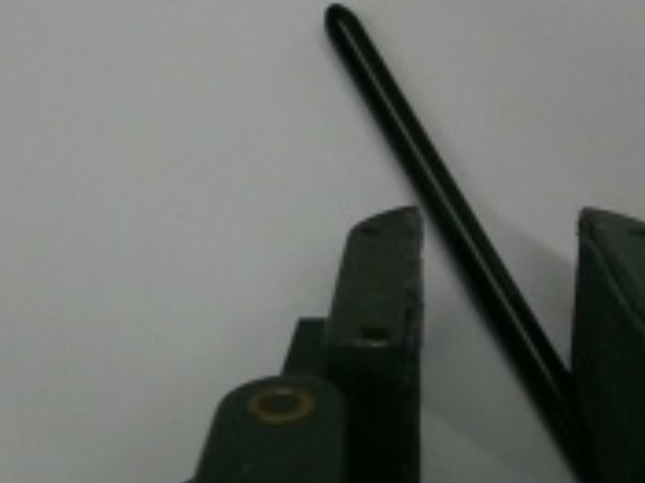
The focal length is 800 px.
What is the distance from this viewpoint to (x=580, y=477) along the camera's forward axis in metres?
0.10

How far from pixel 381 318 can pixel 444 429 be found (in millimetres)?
41

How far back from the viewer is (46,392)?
117 mm

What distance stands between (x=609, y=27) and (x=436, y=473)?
7.5cm

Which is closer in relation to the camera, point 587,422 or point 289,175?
point 587,422

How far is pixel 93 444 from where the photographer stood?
0.371 ft

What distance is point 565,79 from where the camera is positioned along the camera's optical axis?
12.2cm

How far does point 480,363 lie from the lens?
0.356 feet

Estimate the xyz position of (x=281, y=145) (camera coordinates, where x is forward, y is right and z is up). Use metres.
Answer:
(0.125, -0.006, 0.015)

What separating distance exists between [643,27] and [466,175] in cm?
3.9

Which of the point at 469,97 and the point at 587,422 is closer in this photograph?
the point at 587,422

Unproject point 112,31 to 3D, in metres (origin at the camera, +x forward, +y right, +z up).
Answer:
(0.137, -0.034, 0.035)

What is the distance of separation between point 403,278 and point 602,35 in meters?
0.07

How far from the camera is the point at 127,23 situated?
137 mm

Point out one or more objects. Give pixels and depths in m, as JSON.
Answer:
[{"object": "thin black stick", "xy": [429, 164], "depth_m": 0.117}]

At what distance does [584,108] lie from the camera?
120 millimetres

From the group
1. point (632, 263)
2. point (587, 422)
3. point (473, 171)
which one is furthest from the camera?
point (473, 171)

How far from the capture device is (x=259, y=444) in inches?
2.48
